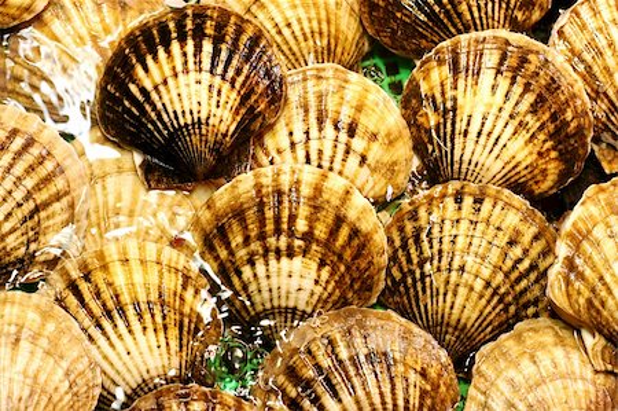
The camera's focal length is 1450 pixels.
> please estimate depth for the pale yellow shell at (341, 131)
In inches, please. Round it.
33 inches
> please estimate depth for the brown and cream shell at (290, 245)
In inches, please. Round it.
31 inches
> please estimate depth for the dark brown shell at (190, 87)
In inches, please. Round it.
32 inches
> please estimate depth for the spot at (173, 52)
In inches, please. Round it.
32 inches
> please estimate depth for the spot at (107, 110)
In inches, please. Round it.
32 inches
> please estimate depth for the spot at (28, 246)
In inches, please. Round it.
31 inches
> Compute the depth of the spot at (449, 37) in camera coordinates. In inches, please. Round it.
34 inches
